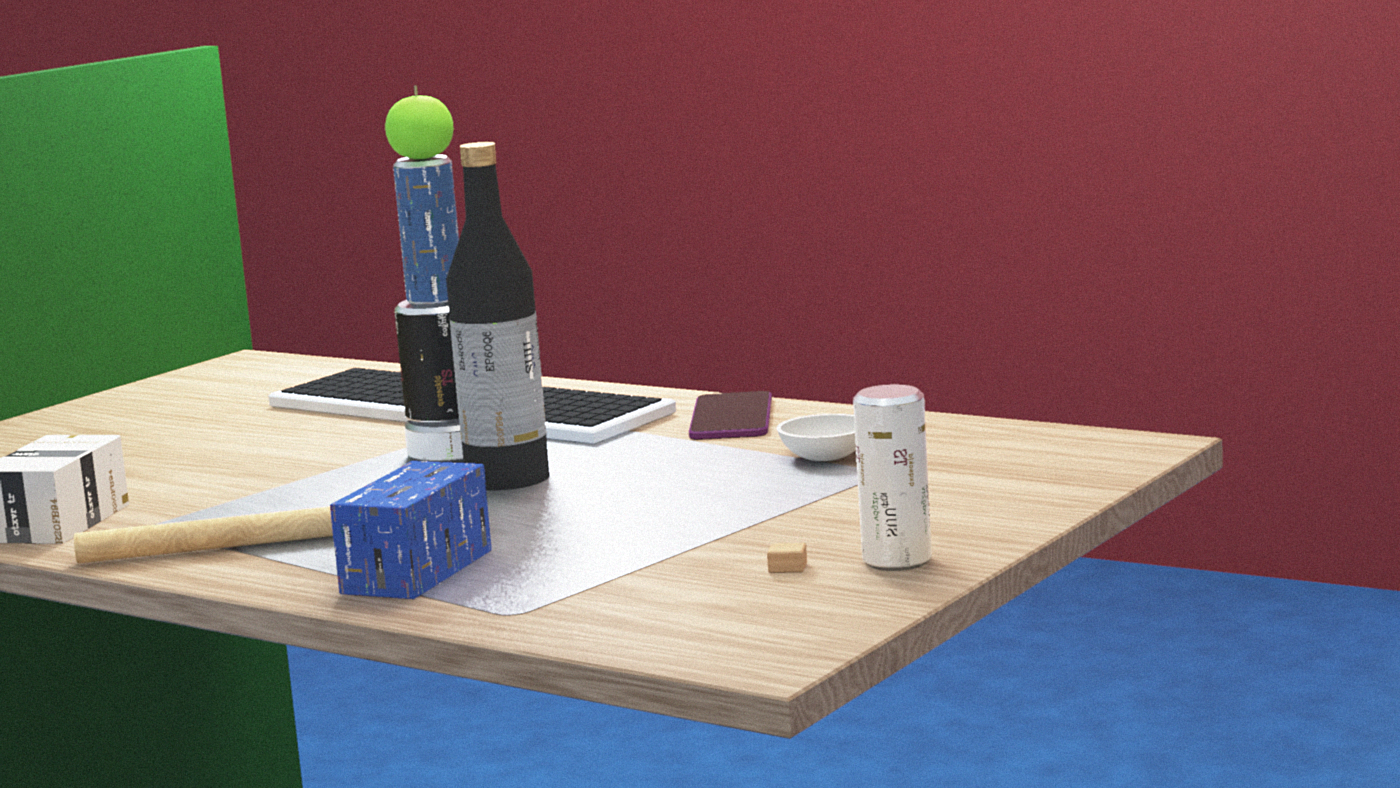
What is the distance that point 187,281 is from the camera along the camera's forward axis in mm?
2724

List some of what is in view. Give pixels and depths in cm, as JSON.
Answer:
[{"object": "bowl", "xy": [819, 436], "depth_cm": 210.0}, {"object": "can", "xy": [892, 477], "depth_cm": 178.3}]

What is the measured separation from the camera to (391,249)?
16.709 feet

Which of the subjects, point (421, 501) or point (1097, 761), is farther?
point (1097, 761)

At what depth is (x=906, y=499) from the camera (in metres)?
1.788

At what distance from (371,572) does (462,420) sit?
1.025 feet

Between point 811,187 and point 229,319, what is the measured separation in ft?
6.274

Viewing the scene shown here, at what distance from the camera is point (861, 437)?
5.870 ft

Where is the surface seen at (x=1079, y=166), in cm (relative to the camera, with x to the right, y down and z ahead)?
(66.9, -40.1, 421.3)

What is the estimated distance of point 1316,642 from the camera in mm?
3862

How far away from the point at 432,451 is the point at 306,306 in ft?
10.250

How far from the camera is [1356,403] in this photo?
4.045 meters

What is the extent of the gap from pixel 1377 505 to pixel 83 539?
2.681 metres

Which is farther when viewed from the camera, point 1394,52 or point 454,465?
point 1394,52

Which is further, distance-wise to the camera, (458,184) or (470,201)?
(458,184)

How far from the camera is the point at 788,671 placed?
1.606 metres

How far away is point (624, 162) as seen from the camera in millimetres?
4724

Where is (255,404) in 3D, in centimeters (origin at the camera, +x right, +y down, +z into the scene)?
(-46.8, 1.1, 251.7)
